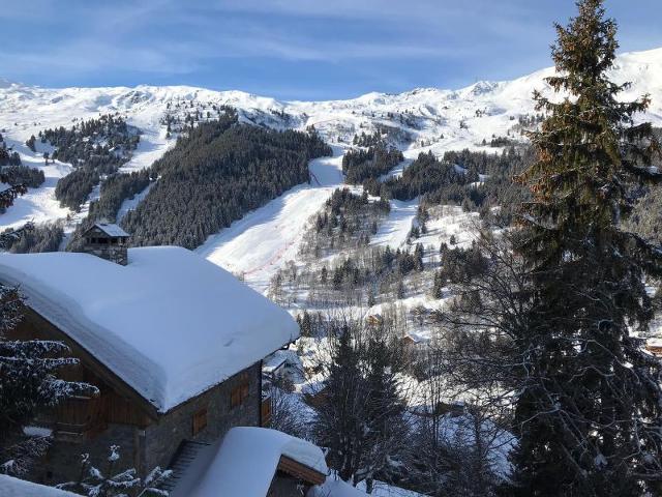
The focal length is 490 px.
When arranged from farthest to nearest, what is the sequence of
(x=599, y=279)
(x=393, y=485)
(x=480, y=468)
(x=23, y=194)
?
(x=393, y=485) > (x=480, y=468) > (x=599, y=279) > (x=23, y=194)

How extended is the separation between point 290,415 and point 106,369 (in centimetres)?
1994

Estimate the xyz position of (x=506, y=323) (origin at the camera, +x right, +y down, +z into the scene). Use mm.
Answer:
(4416, 1889, 12227)

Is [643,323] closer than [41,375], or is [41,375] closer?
[41,375]

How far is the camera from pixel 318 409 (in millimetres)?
23500

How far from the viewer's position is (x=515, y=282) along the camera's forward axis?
13062 mm

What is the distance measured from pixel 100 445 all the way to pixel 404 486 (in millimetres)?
26786

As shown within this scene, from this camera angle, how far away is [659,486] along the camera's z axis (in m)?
9.31

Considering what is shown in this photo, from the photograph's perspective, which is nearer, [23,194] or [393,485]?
[23,194]

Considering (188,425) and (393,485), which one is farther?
(393,485)

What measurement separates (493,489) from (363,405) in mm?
8986

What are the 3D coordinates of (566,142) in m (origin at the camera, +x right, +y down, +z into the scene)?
(5.80, -2.61, 11.95)

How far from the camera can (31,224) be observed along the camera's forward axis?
26.5ft

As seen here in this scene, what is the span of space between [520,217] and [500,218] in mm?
1533

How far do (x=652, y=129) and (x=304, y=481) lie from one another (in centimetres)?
1261

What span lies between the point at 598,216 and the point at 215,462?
10.4 meters

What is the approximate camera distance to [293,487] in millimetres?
13359

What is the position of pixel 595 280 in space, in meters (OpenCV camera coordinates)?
(5.67, 0.68, 10.41)

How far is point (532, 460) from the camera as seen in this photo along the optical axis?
12000 millimetres

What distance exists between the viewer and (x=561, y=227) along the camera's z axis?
11.8m

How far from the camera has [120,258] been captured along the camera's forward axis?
1391cm

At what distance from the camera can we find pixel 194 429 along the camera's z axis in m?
11.9

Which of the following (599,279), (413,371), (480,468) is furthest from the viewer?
(413,371)
